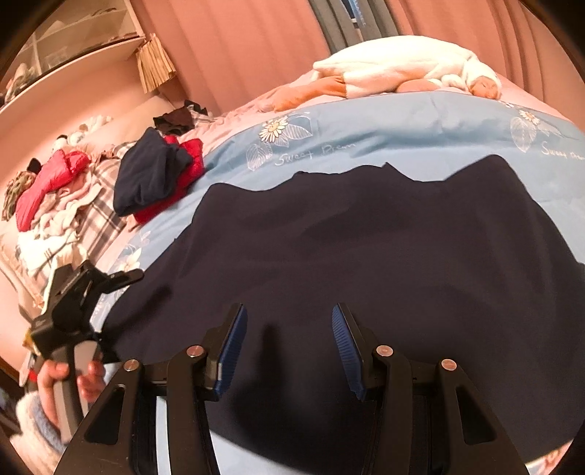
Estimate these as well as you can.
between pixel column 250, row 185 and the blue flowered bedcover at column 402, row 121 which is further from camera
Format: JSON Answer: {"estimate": "pixel column 250, row 185"}
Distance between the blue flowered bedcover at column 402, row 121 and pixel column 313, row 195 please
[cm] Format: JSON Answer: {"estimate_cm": 23.3}
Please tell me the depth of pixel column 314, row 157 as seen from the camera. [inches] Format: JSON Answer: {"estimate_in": 15.9}
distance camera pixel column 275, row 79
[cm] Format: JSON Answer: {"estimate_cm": 97.3}
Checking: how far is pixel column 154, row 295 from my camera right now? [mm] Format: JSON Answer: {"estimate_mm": 240}
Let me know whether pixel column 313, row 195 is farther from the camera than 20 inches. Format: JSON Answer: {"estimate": false}
